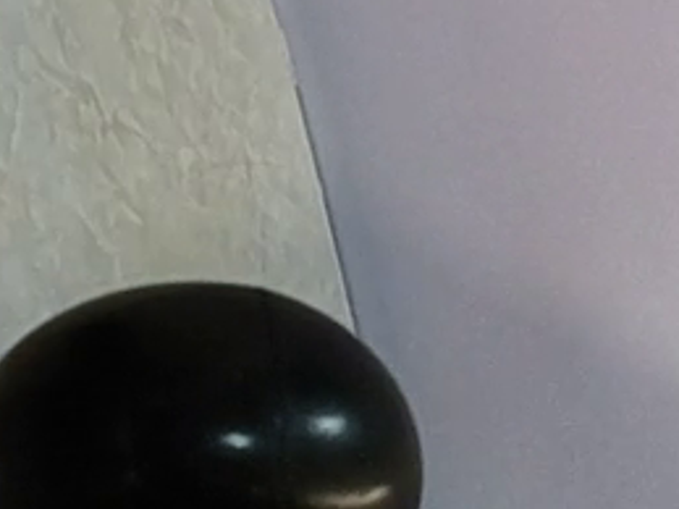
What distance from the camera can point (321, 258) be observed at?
622 mm

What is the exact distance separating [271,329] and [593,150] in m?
0.540

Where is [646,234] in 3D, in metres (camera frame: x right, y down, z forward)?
(0.203, -0.008, 0.573)

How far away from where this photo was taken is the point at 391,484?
73 mm

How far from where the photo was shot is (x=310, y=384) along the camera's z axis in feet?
0.225

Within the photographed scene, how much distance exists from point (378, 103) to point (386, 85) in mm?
14

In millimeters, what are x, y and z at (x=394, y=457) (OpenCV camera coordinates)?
(5, 17, 73)

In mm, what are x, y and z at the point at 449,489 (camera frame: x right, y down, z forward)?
(87, 178, 668)

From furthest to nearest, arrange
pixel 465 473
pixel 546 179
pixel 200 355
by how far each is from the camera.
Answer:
pixel 465 473 > pixel 546 179 > pixel 200 355

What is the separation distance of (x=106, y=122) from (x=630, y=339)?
37.2 cm

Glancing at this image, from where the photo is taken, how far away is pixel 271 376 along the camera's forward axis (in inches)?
2.64

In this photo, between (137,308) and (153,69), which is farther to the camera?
(153,69)

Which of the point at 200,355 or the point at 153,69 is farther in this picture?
the point at 153,69

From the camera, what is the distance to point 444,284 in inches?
25.12

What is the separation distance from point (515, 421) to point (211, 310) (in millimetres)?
595

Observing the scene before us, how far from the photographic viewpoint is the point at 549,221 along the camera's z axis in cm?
59.8

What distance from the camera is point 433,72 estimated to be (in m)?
0.610

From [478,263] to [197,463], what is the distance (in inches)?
22.53

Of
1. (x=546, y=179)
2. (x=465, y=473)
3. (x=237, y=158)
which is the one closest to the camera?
(x=237, y=158)

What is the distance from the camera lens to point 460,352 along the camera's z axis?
644 millimetres

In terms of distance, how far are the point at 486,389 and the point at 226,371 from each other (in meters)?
0.592

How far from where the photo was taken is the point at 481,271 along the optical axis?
626mm

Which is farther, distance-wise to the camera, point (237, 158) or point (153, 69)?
point (237, 158)
